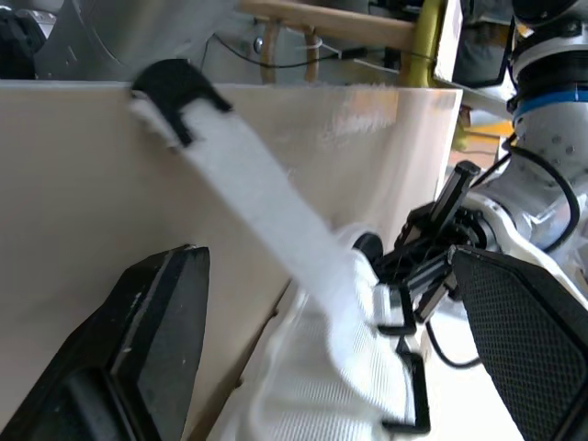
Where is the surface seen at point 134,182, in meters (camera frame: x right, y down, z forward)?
(-0.036, -0.009, 0.081)

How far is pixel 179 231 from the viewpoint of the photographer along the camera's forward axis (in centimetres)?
9.4

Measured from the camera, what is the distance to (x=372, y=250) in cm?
21.4

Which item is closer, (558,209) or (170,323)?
(170,323)

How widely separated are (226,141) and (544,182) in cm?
25.8

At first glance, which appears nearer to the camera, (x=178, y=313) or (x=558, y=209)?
(x=178, y=313)

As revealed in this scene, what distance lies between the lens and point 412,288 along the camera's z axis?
0.197 m

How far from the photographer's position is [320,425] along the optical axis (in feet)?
0.393

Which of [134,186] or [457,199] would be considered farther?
[457,199]

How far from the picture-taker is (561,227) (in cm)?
25.5

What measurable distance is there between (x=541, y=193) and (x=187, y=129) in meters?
0.264

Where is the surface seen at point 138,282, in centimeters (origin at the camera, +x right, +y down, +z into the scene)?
(-3.1, 1.2, 7.0)

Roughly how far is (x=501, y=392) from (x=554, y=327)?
0.023 metres

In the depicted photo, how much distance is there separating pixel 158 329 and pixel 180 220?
0.037 metres

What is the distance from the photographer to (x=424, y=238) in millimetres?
224

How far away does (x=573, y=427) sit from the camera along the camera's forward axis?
62mm

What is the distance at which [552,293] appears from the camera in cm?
7.0

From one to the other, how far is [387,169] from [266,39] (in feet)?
2.495

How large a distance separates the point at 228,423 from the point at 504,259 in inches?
4.46

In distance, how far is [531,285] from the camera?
72 millimetres

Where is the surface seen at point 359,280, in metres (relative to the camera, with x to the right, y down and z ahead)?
(0.028, 0.026, 0.157)
